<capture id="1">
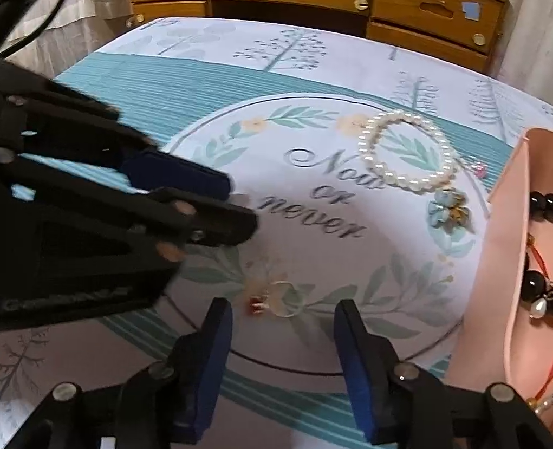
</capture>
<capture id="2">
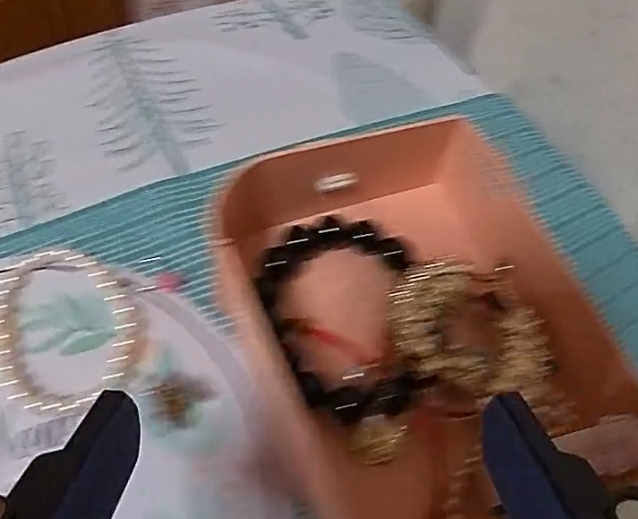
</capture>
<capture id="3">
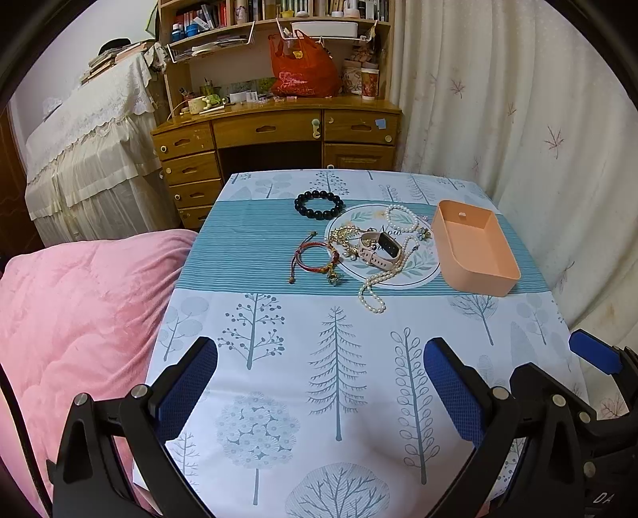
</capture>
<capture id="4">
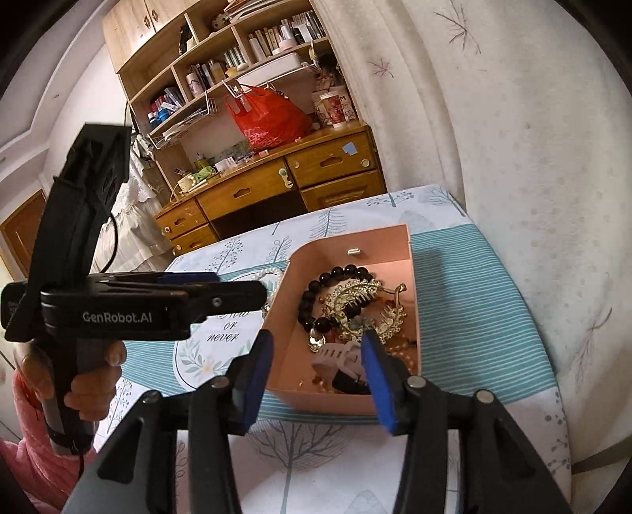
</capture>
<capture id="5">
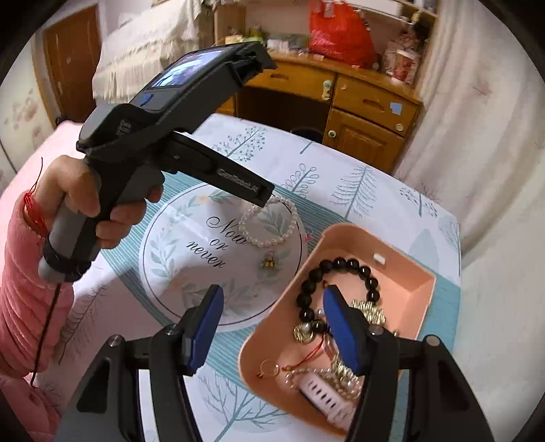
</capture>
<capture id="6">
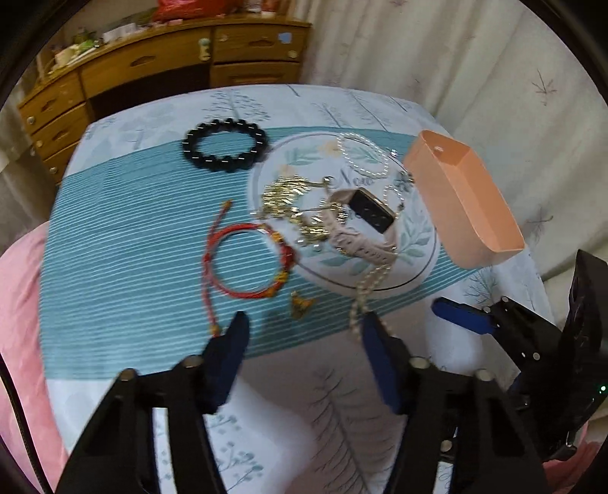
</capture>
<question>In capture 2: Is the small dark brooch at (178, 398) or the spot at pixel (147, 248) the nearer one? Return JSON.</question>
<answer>{"value": "small dark brooch at (178, 398)"}</answer>
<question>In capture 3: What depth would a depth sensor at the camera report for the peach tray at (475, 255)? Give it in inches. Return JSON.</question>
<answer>{"value_in": 14.9}</answer>
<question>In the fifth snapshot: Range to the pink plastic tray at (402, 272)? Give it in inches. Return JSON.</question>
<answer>{"value_in": 7.8}</answer>
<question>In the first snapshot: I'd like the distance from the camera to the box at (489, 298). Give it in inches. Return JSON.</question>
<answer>{"value_in": 4.2}</answer>
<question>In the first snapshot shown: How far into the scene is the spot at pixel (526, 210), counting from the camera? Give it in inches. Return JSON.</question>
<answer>{"value_in": 4.1}</answer>
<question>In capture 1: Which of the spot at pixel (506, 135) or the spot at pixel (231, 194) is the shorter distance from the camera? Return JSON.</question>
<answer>{"value": "spot at pixel (231, 194)"}</answer>
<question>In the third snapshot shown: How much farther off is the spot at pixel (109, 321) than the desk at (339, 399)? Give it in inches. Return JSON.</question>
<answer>{"value_in": 7.4}</answer>
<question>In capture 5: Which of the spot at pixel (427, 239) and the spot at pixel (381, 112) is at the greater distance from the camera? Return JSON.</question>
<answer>{"value": "spot at pixel (381, 112)"}</answer>
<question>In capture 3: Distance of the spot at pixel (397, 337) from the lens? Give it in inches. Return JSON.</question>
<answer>{"value_in": 11.3}</answer>
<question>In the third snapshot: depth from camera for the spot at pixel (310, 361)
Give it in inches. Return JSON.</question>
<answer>{"value_in": 10.6}</answer>
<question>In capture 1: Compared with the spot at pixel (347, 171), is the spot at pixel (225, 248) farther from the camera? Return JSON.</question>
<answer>{"value": false}</answer>
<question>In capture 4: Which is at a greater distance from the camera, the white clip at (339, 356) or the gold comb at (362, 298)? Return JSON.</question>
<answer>{"value": "gold comb"}</answer>
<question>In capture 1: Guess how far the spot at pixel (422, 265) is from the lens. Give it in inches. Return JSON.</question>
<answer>{"value_in": 5.8}</answer>
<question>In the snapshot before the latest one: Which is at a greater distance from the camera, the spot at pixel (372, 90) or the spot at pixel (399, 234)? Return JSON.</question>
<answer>{"value": "spot at pixel (372, 90)"}</answer>
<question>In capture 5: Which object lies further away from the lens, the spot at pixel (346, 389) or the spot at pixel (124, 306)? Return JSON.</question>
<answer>{"value": "spot at pixel (124, 306)"}</answer>
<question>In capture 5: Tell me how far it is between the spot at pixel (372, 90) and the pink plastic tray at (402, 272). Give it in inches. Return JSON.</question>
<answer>{"value_in": 29.6}</answer>
